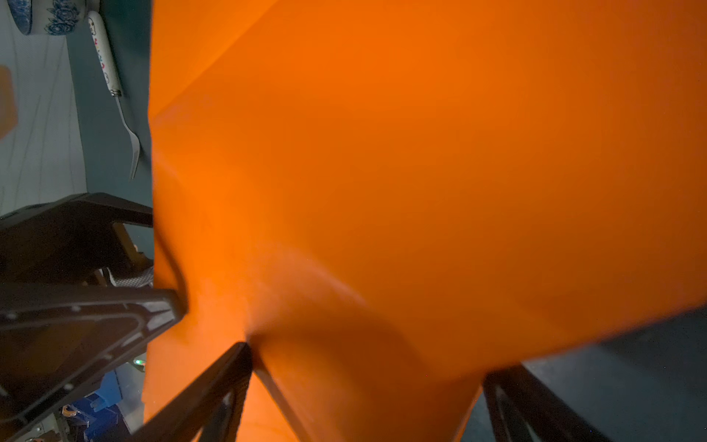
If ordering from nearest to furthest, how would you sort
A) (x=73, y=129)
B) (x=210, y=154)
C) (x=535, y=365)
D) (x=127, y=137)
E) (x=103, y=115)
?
(x=210, y=154)
(x=535, y=365)
(x=127, y=137)
(x=103, y=115)
(x=73, y=129)

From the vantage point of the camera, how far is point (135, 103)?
11.66 inches

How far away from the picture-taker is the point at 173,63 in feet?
0.324

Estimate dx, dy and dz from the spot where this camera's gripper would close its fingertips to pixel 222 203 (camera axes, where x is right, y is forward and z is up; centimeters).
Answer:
(-5.0, -0.5, 5.4)

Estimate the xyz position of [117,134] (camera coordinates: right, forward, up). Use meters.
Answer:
(-0.341, 0.342, 0.101)

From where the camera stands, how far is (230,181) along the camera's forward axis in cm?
8.7

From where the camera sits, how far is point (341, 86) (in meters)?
0.071

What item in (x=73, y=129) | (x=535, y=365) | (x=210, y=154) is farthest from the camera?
(x=73, y=129)

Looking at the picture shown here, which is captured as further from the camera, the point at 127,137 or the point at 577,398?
the point at 127,137

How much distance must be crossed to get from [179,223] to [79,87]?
506 mm

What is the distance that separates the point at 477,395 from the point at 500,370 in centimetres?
1.9

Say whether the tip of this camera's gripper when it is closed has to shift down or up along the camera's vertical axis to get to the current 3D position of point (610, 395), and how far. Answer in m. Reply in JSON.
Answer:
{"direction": "down", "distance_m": 0.020}

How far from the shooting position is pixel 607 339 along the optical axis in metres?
0.099

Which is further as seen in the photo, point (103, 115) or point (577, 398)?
point (103, 115)

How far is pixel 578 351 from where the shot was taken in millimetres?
104

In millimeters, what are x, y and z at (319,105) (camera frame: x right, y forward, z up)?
(-13, 73, 30)

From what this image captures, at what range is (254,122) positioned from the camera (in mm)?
81

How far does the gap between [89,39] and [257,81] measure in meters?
0.446

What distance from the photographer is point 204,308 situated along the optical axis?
0.112 meters

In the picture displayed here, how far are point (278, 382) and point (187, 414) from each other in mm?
50

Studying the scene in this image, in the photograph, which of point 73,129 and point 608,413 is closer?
point 608,413

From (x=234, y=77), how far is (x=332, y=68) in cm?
3.9

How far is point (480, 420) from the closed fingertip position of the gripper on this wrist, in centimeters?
9.0

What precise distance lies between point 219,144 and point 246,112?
0.015m

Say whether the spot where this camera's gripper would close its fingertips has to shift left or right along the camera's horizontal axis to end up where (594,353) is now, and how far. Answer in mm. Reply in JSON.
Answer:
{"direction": "right", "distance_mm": 96}

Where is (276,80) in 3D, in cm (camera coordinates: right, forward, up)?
(-2.8, 8.0, 4.0)

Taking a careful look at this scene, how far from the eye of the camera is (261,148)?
3.17 inches
